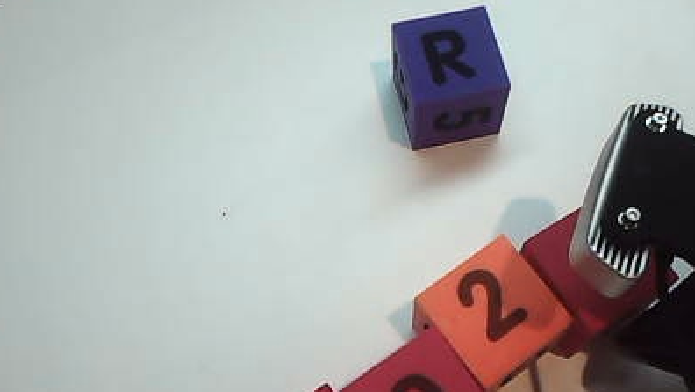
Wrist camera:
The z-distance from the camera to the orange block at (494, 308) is 34.9 cm.
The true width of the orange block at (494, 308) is 4.9 cm.
